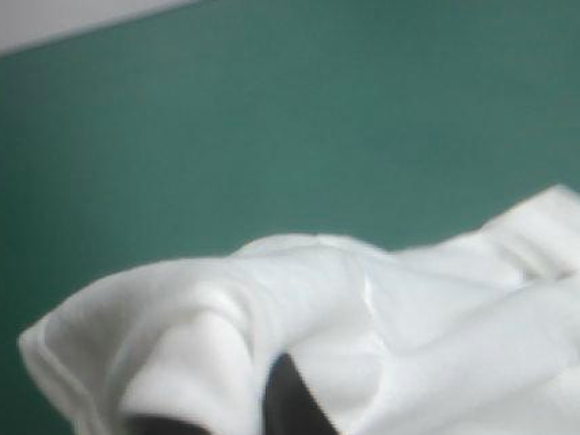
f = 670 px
Q: which one is more distant the spot at pixel <579, 29> or the spot at pixel <22, 199>
A: spot at pixel <579, 29>
